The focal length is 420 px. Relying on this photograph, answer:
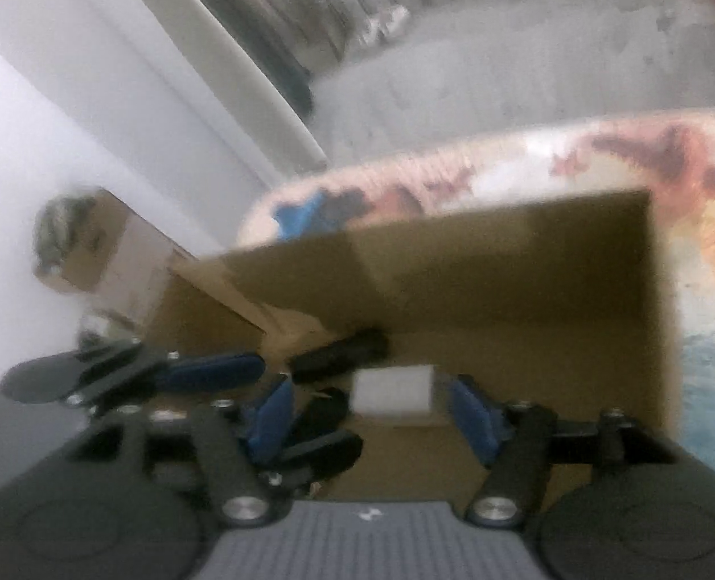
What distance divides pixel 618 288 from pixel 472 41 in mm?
1536

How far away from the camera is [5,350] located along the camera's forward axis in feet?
4.09

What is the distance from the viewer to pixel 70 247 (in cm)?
111.4

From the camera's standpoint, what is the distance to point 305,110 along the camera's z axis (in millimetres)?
1728

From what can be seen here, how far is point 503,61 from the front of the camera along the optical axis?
122.6 centimetres

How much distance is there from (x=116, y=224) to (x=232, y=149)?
17.83 inches

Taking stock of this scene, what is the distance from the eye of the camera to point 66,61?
813mm

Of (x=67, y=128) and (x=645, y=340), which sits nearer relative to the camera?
(x=645, y=340)

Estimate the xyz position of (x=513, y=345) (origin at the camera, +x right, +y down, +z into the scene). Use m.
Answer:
(0.093, 0.033, 0.242)

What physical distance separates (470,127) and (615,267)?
3.622ft

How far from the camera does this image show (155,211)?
1.23 metres

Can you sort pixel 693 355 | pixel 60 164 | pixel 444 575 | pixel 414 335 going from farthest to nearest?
pixel 60 164
pixel 414 335
pixel 693 355
pixel 444 575

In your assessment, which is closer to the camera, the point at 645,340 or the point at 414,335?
the point at 645,340

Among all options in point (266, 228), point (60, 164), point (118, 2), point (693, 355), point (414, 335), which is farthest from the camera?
point (60, 164)

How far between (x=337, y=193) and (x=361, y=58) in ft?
5.27

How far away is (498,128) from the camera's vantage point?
109.3 centimetres

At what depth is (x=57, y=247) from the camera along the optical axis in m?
1.13

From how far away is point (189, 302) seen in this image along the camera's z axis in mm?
311

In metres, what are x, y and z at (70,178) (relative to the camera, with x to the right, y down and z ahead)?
(-0.966, -0.376, 1.168)

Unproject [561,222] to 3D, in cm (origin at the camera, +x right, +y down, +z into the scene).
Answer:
(8.6, -2.9, 16.5)

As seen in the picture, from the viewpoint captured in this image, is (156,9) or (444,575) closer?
(444,575)

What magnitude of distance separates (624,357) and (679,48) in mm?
1302

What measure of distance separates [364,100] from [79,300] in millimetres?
1331
